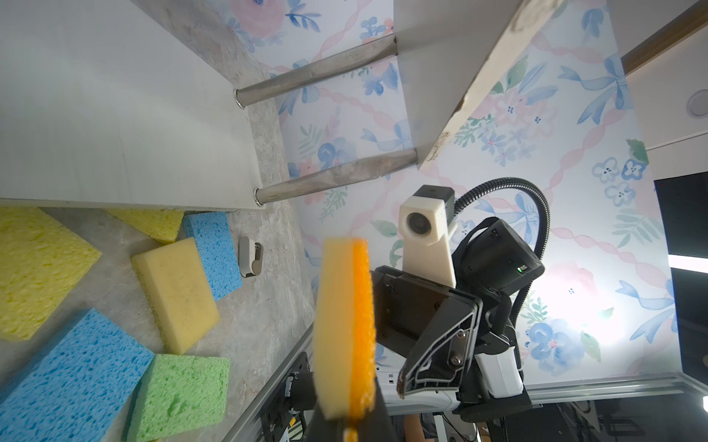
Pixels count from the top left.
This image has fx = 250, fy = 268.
**Give the end-effector-frame move to the green sponge at (180, 402), all three parts. (in centimetres) No need to be exact.**
left 18, down 19 and forward 9

**The distance from the gripper fingertips to the bright yellow sponge at (168, 267) is what? (in centimetres) No need to be exact. Leave out the unit.**
28

